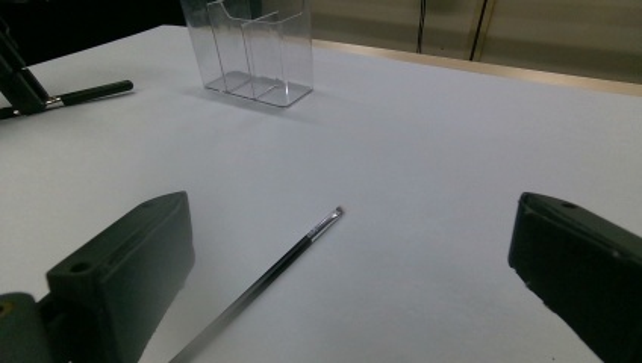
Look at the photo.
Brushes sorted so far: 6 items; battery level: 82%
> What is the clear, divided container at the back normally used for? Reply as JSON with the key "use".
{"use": "holding and sorting small items"}
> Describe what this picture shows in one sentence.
A thin brush lies on a white tabletop between two dark gripper fingers, with a clear plastic holder standing behind it.
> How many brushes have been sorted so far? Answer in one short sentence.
So far, 6 items have been sorted.
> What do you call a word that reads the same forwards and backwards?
A palindrome
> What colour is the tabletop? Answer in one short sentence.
The tabletop is white.
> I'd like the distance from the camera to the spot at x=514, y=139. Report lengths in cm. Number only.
28.3
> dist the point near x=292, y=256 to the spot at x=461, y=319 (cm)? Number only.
9.5
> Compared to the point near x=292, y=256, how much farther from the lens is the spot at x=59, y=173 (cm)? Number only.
7.7
